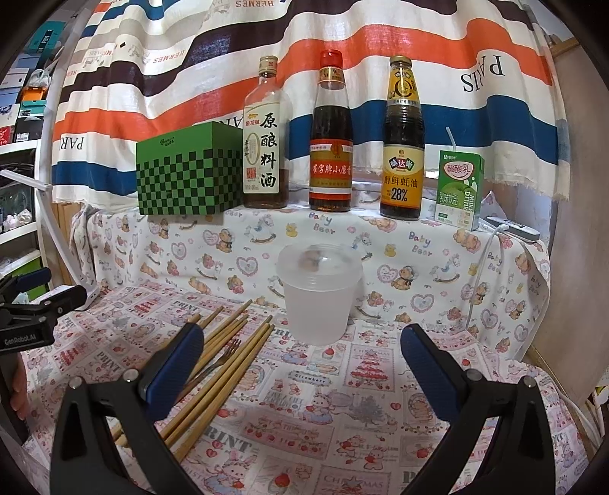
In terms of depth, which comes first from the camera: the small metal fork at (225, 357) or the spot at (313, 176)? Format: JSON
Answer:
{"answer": "small metal fork at (225, 357)"}
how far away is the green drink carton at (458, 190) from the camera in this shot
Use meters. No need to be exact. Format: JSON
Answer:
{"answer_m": 0.26}
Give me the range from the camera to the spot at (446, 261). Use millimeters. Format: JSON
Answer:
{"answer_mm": 269}
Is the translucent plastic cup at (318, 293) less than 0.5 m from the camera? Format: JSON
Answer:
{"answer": true}
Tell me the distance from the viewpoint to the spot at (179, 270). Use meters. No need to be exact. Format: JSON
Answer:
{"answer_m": 0.37}
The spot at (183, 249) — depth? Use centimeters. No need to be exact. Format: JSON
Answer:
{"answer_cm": 36}
